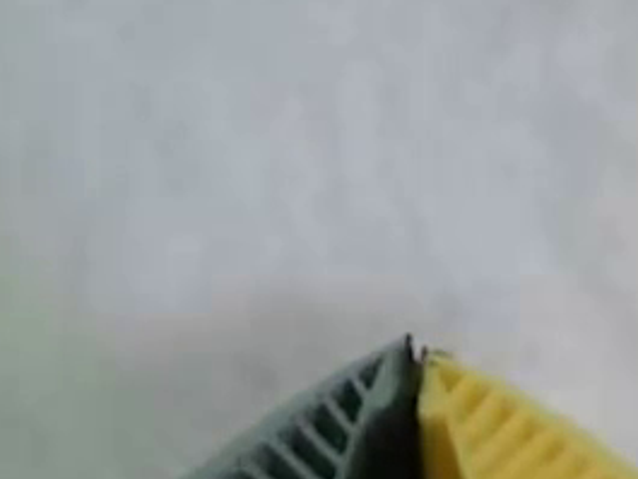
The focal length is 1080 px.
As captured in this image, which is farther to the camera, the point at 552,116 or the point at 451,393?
the point at 552,116

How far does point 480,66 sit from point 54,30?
2.47 inches

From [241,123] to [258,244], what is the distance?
1.7 centimetres

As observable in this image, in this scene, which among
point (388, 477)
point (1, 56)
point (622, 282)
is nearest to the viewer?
point (388, 477)

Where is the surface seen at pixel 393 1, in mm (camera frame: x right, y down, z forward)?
(10, -34, 153)

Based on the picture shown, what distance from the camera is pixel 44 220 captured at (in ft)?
0.526

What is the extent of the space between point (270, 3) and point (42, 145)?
3.8 centimetres

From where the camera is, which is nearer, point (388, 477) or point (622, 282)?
point (388, 477)

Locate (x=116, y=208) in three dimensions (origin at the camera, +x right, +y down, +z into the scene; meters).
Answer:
(-0.028, -0.005, 0.158)

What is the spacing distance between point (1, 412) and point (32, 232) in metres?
0.025

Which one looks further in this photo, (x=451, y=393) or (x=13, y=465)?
(x=13, y=465)

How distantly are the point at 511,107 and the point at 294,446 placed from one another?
58 mm

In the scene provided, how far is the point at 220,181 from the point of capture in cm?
15.5

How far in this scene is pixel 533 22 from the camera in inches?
5.81

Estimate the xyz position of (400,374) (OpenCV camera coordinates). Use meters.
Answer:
(0.010, 0.016, 0.129)

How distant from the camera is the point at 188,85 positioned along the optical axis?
0.158 metres

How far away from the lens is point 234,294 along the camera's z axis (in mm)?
153

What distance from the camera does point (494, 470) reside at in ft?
0.359

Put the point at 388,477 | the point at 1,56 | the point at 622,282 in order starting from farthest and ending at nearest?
the point at 1,56, the point at 622,282, the point at 388,477

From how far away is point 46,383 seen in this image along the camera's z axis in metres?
0.157

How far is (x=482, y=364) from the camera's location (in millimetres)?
143

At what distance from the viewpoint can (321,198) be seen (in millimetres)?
151
